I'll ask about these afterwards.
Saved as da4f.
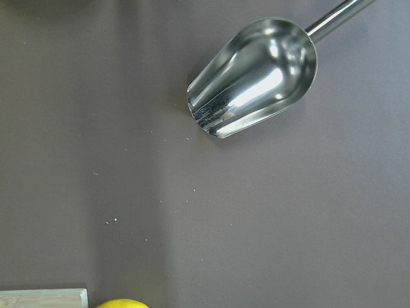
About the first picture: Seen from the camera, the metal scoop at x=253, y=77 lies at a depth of 12.8 in.
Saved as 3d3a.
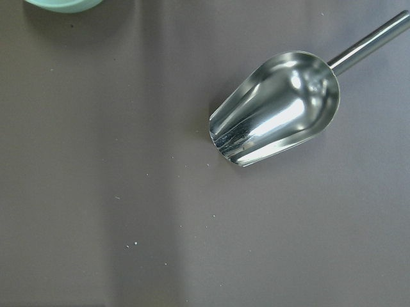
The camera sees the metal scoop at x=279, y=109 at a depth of 13.0 in.
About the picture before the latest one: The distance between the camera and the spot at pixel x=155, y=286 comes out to 14.4 in.
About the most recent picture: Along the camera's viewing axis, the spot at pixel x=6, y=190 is 14.4 in out.
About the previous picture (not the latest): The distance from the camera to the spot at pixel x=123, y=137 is 14.0 in.
